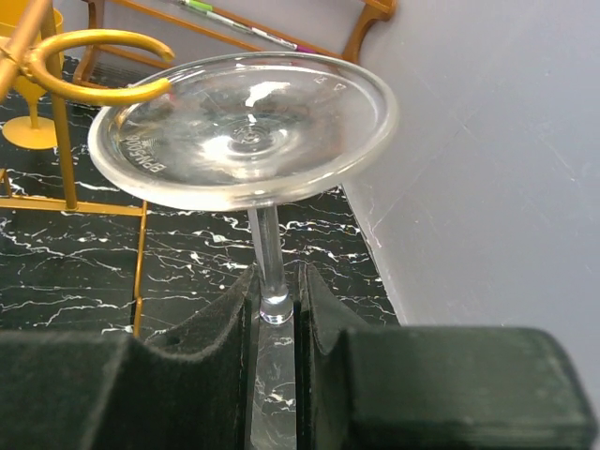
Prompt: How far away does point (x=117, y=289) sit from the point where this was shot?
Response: The depth is 407 mm.

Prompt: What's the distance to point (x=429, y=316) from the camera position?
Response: About 514 mm from the camera.

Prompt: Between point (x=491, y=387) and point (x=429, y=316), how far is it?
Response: I'd say 521 mm.

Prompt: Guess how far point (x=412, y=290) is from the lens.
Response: Point (x=412, y=290) sits about 550 mm away.

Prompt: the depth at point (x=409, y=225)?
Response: Close to 576 mm.

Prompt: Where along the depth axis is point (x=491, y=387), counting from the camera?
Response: Depth: 32 mm.

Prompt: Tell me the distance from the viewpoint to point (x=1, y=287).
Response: The camera is 363 mm from point (x=1, y=287).

